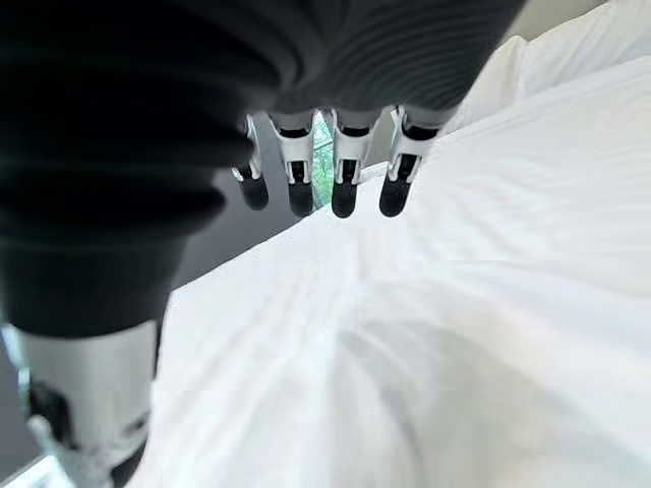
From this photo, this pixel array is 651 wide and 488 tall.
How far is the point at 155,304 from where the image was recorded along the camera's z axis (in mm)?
65

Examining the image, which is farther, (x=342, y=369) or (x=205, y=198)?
(x=342, y=369)

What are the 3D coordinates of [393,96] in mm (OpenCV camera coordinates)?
(23, -44, 88)

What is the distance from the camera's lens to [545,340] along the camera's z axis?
15.7 cm

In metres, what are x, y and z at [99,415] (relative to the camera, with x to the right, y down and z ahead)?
(-0.039, 0.029, 0.060)

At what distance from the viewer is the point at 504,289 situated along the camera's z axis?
0.199 meters

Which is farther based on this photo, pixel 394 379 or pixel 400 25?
pixel 394 379

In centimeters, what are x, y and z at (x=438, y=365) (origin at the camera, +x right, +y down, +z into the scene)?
(6.9, 5.7, 17.3)

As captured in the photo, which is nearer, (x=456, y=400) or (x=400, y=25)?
(x=400, y=25)

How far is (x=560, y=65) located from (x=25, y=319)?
41.72 inches

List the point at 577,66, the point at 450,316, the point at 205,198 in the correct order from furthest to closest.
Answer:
the point at 577,66 > the point at 450,316 > the point at 205,198

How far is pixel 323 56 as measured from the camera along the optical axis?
0.069 metres

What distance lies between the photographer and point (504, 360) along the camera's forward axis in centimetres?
15.8

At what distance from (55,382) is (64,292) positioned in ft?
0.059

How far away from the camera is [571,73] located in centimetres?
74.9

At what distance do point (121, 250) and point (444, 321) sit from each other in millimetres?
190

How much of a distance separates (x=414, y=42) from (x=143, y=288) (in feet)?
0.246

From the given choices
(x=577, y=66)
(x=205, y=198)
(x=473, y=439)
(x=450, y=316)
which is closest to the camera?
(x=205, y=198)

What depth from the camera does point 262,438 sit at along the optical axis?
190 mm

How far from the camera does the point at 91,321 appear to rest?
0.178ft

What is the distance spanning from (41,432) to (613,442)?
0.168 metres

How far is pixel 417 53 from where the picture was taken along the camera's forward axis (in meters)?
0.073
